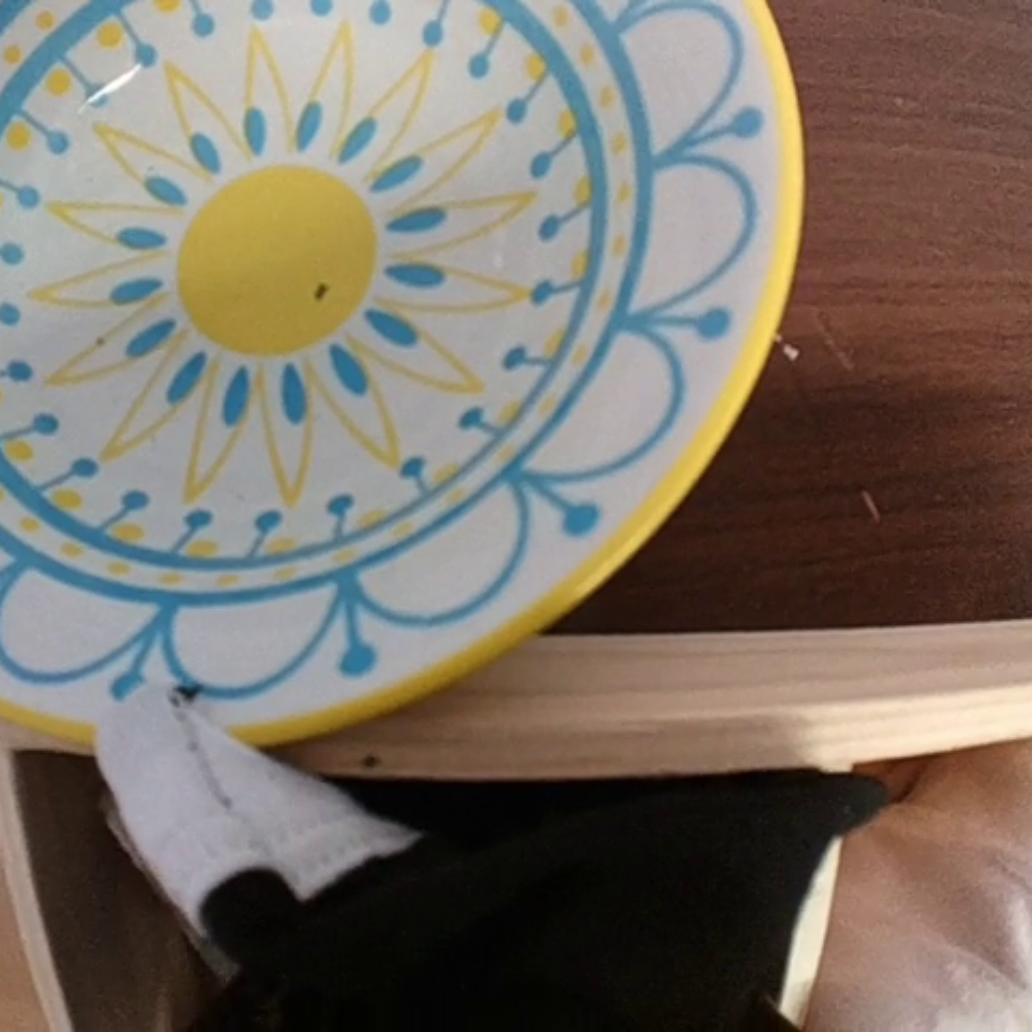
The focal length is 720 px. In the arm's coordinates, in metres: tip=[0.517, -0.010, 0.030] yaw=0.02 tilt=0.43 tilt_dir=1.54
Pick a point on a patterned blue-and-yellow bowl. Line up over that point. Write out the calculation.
Patterned blue-and-yellow bowl: at (274, 280)
Where the gripper would land: (492, 849)
Offset right in the picture ≈ -0.033 m
Offset up in the picture ≈ 0.091 m
Picture right, in the arm's axes = (cos(yaw), sin(yaw)) = (cos(0.02), sin(0.02)) = (1.000, 0.020)
Picture up, in the arm's axes = (-sin(yaw), cos(yaw)) = (-0.020, 1.000)
Move = offset right × picture right + offset up × picture up = -0.033 × (1.000, 0.020) + 0.091 × (-0.020, 1.000) = (-0.035, 0.090) m
Goal = tip + move = (0.517, -0.010) + (-0.035, 0.090) = (0.482, 0.080) m
Distance to move = √((-0.035)² + 0.090²) = 0.097 m
Lined up to begin with (within 0.02 m)? 0.097 ≥ 0.02, so no
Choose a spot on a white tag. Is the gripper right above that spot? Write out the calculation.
White tag: at (220, 807)
Where the gripper would land: (492, 849)
Offset right in the picture ≈ -0.023 m
Offset up in the picture ≈ 0.030 m
Picture right, in the arm's axes = (cos(yaw), sin(yaw)) = (cos(0.02), sin(0.02)) = (1.000, 0.020)
Picture up, in the arm's axes = (-sin(yaw), cos(yaw)) = (-0.020, 1.000)
Move = offset right × picture right + offset up × picture up = -0.023 × (1.000, 0.020) + 0.030 × (-0.020, 1.000) = (-0.024, 0.030) m
Goal = tip + move = (0.517, -0.010) + (-0.024, 0.030) = (0.493, 0.020) m
Distance to move = √((-0.024)² + 0.030²) = 0.038 m
Lined up (within 0.02 m)? 0.038 ≥ 0.02, so no
